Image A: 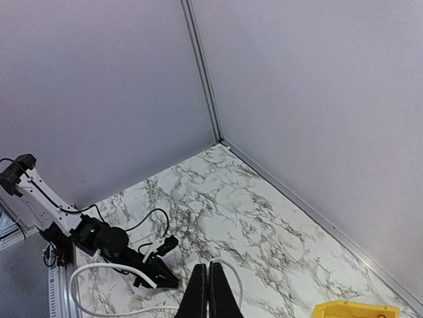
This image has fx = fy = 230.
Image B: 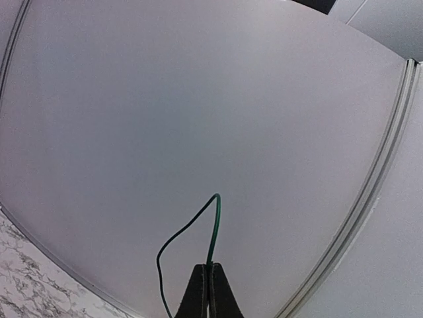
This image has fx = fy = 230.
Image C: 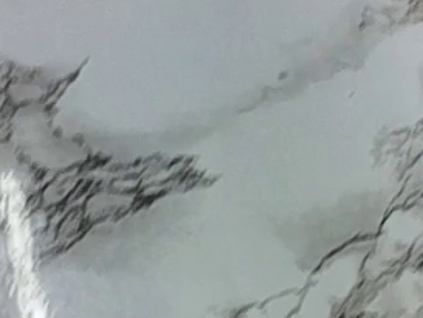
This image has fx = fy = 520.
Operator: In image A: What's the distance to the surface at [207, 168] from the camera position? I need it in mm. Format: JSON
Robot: {"estimate_mm": 883}
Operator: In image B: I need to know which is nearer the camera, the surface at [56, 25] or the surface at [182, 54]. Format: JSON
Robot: {"estimate": "surface at [182, 54]"}
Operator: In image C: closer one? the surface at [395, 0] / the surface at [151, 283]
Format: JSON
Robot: {"estimate": "surface at [151, 283]"}
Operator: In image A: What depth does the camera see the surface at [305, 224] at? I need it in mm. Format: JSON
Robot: {"estimate_mm": 576}
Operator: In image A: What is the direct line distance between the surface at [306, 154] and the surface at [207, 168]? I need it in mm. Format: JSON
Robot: {"estimate_mm": 418}
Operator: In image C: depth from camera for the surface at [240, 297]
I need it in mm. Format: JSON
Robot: {"estimate_mm": 160}
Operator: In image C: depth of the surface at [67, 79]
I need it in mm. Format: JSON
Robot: {"estimate_mm": 165}
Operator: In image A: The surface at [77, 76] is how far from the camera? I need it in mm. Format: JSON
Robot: {"estimate_mm": 682}
